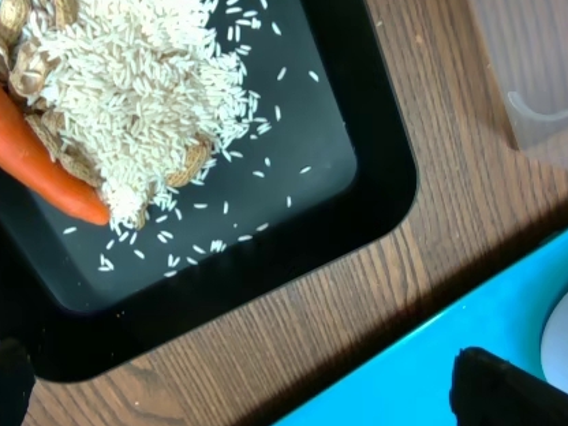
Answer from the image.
[request] If you stood where the camera is, facing the same way, which way, right or left, would you turn your head to look straight at the black tray at column 88, row 317?
(A) left
(B) right
[reply] (A)
[request] Suppose a robot drags the black tray at column 88, row 317 a little to the right. Relative to the image, is that away from the centre or toward the centre?
(A) toward the centre
(B) away from the centre
[reply] (A)
